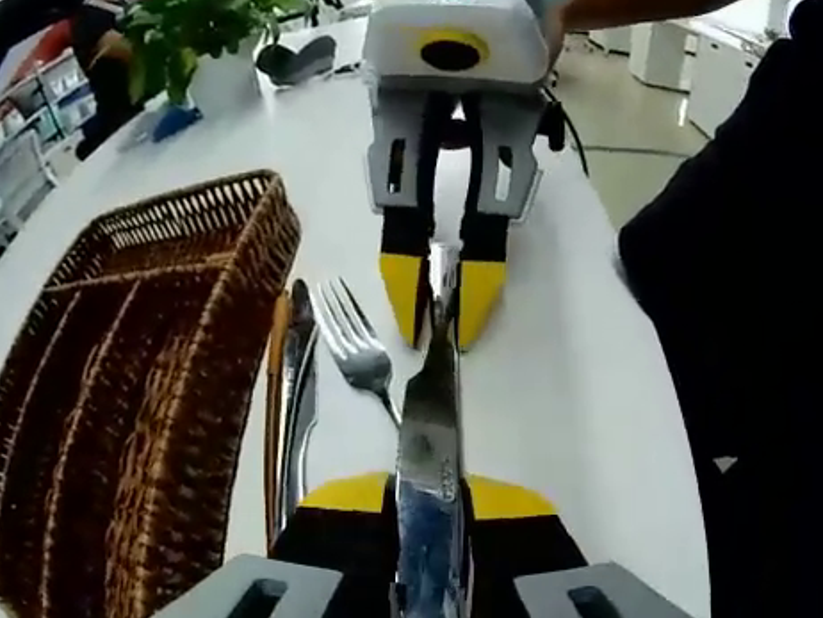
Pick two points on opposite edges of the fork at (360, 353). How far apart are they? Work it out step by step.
Physical size ≈ 2.6 cm
Opposite edges: (338, 366), (380, 342)
Apparent size = √((380 − 338)² + (366 − 342)²) = 48 px
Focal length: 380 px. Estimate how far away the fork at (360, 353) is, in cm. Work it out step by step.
Distance from the camera = focal length × physical size / apparent size = 380 × 2.6 / 48 = 20.6 cm
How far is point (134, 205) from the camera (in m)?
0.258
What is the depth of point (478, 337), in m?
0.199
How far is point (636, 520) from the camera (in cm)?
12.5
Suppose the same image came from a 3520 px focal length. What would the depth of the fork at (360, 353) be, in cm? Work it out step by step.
Distance from the camera = focal length × physical size / apparent size = 3520 × 2.6 / 48 = 190.7 cm
